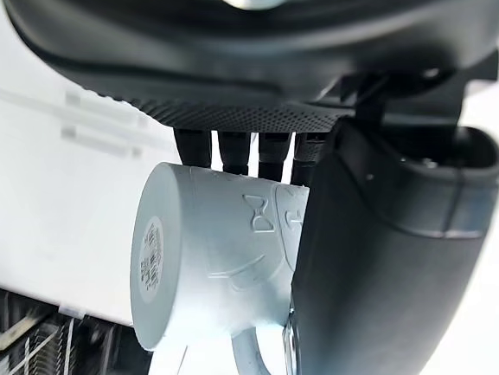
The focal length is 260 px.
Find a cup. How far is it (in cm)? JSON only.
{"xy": [213, 256], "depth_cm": 8.7}
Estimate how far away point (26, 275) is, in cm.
58.0
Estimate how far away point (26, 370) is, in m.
0.693
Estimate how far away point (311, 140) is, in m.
0.122
